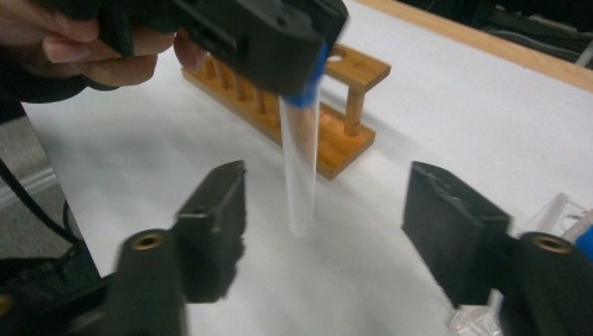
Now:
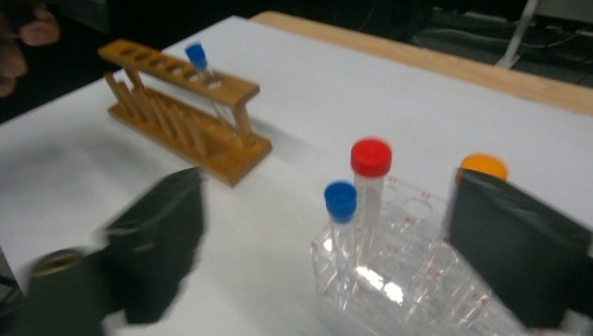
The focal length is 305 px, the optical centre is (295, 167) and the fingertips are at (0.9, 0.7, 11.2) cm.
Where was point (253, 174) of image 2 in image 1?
[354, 167]
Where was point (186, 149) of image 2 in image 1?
[275, 127]
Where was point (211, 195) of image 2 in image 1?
[306, 185]
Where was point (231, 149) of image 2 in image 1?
[330, 135]
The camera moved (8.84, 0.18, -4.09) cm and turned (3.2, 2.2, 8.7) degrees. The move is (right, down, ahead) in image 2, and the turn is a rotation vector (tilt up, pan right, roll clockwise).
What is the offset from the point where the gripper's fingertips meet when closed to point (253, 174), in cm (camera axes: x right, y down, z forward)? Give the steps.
Match in image 1: (354, 167)
Lens distortion: small
Without the rotation = (354, 167) rotated by (-3.2, -2.2, -8.7) degrees = (343, 176)
Parallax in x = 343 - 253 = 90 px
Pixels from centre = 343 - 295 = 48 px
Depth = (focal length × move right - pixels from centre × move ahead) / parallax = (305 × 8.84 - 48 × (-4.09)) / 90 = (2696.2 - (-196.32)) / 90 = 2892.52 / 90 = 32.1 cm
Right of the camera = (x - centre x) × depth / focal length = (253 - 295) × 32.1 / 305 = -4.4 cm
Down from the camera = (y - centre y) × depth / focal length = (174 - 167) × 32.1 / 305 = 0.7 cm
From the fingertips = (right, down, depth) - fingertips = (-4.4, 0.7, 32.1) - (0.9, 0.7, 11.2) = (-5.3, 0.0, 20.9) cm
Is that point where the fingertips would close? no
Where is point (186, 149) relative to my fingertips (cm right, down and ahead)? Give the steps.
Match in image 1: (275, 127)
Lens distortion: small
Without the rotation = (275, 127) rotated by (-3.2, -2.2, -8.7) degrees = (259, 148)
Parallax in x = 259 - 186 = 73 px
Pixels from centre = 259 - 295 = -36 px
Depth = (focal length × move right - pixels from centre × move ahead) / parallax = (305 × 8.84 - (-36) × (-4.09)) / 73 = (2696.2 - 147.24) / 73 = 2548.96 / 73 = 34.9 cm
Right of the camera = (x - centre x) × depth / focal length = (186 - 295) × 34.9 / 305 = -12.5 cm
Down from the camera = (y - centre y) × depth / focal length = (149 - 167) × 34.9 / 305 = -2.1 cm
From the fingertips = (right, down, depth) - fingertips = (-12.5, -2.1, 34.9) - (0.9, 0.7, 11.2) = (-13.4, -2.8, 23.7) cm
Is that point where the fingertips would close? no
